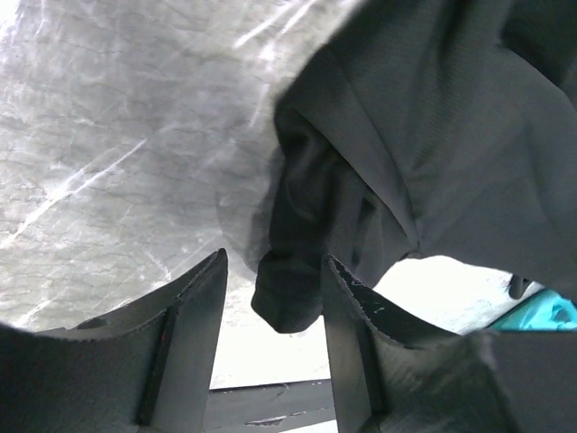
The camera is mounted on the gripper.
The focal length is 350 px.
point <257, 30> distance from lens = 125 millimeters.
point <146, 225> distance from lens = 163 millimeters.
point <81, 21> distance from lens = 104 millimeters.
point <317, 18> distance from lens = 130 millimeters.
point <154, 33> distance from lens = 113 millimeters.
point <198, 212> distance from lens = 170 millimeters.
